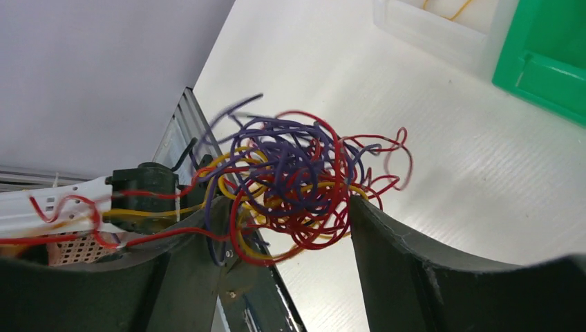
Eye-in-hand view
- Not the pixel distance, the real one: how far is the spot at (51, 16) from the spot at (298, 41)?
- I get 40.4 cm.
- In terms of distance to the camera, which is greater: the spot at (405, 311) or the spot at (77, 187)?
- The spot at (77, 187) is further away.
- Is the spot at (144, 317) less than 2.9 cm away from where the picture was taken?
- no
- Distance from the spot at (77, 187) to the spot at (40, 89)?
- Close to 30.4 cm.
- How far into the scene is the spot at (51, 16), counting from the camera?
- The depth is 47.0 cm.
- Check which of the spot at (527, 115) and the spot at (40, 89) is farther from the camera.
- Farther: the spot at (40, 89)
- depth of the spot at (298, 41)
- Depth: 39.2 cm.
